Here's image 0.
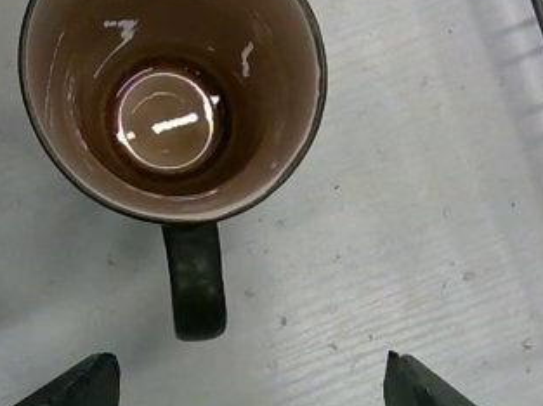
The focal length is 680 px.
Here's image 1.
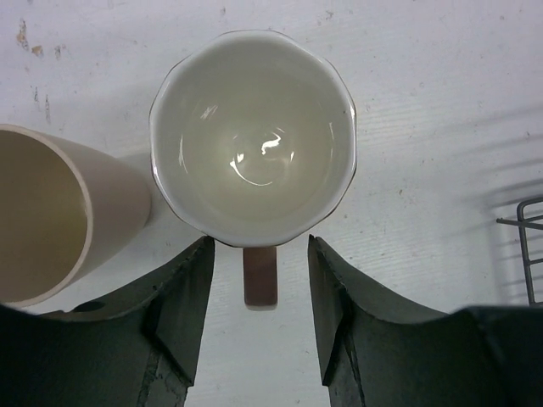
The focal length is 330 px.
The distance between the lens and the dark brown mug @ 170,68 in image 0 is 225 mm.
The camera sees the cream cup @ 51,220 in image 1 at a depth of 211 mm.
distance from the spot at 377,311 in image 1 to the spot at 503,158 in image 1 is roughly 230 mm
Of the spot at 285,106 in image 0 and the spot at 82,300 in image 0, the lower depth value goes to the spot at 285,106 in image 0.
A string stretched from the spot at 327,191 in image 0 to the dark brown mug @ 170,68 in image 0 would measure 66 mm.
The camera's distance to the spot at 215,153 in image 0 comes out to 227 mm.
